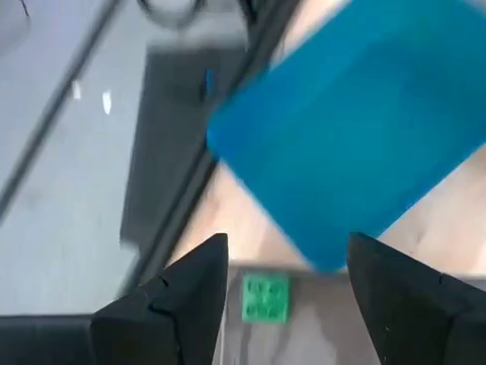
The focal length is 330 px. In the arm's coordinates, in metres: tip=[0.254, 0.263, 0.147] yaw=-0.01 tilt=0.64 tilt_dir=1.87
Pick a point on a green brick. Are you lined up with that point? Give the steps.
Green brick: at (264, 297)
Where the gripper would land if lowered vertically: (305, 255)
Error right in the picture ≈ -0.032 m
Error up in the picture ≈ -0.025 m
Picture right, in the arm's axes = (cos(yaw), sin(yaw)) = (cos(-0.01), sin(-0.01)) = (1.000, -0.010)
Picture up, in the arm's axes = (-sin(yaw), cos(yaw)) = (0.010, 1.000)
Move = error right × picture right + error up × picture up = -0.032 × (1.000, -0.010) + (-0.025) × (0.010, 1.000) = (-0.032, -0.025) m
Target = tip + move = (0.254, 0.263) + (-0.032, -0.025) = (0.222, 0.238) m
Distance to move = √((-0.032)² + (-0.025)²) = 0.041 m
Lined up (within 0.02 m)? 0.041 ≥ 0.02, so no
